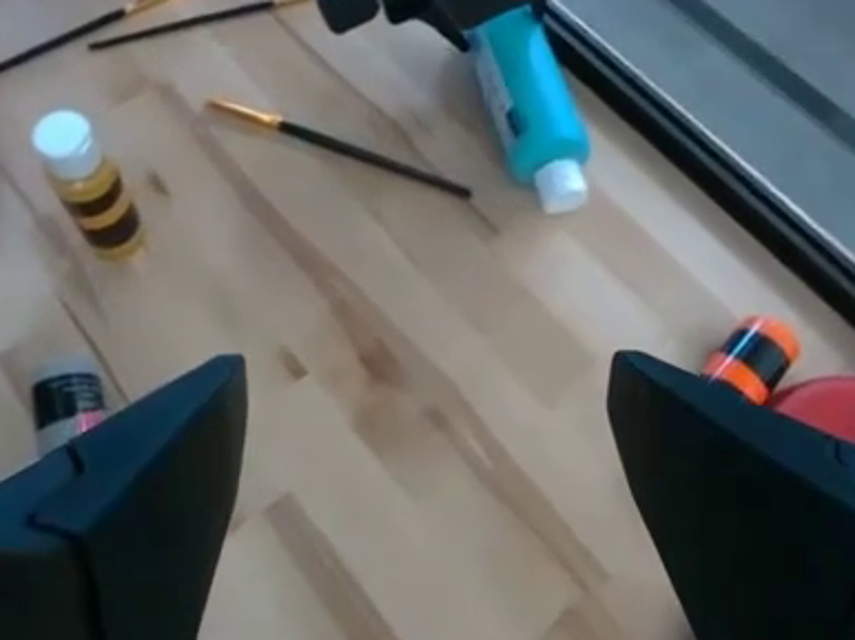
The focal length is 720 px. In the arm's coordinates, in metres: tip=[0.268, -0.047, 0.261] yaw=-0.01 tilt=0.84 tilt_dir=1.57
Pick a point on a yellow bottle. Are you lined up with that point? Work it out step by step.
Yellow bottle: at (83, 173)
Spot straight below the gripper: (402, 563)
Error right in the image ≈ -0.155 m
Error up in the image ≈ 0.165 m
Image right, in the arm's axes = (cos(yaw), sin(yaw)) = (cos(-0.01), sin(-0.01)) = (1.000, -0.010)
Image up, in the arm's axes = (-sin(yaw), cos(yaw)) = (0.010, 1.000)
Move = error right * image right + error up * image up = -0.155 * (1.000, -0.010) + 0.165 * (0.010, 1.000) = (-0.153, 0.167) m
Goal = tip + move = (0.268, -0.047) + (-0.153, 0.167) = (0.115, 0.120) m
Distance to move = sqrt((-0.153)^2 + 0.167^2) = 0.226 m
Lined up (within 0.02 m)? 0.226 >= 0.02, so no
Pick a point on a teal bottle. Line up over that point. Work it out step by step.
Teal bottle: at (526, 91)
Spot straight below the gripper: (402, 563)
Error right in the image ≈ 0.076 m
Error up in the image ≈ 0.262 m
Image right, in the arm's axes = (cos(yaw), sin(yaw)) = (cos(-0.01), sin(-0.01)) = (1.000, -0.010)
Image up, in the arm's axes = (-sin(yaw), cos(yaw)) = (0.010, 1.000)
Move = error right * image right + error up * image up = 0.076 * (1.000, -0.010) + 0.262 * (0.010, 1.000) = (0.079, 0.261) m
Goal = tip + move = (0.268, -0.047) + (0.079, 0.261) = (0.347, 0.214) m
Distance to move = sqrt(0.079^2 + 0.261^2) = 0.273 m
Already lined up (within 0.02 m)? 0.273 >= 0.02, so no
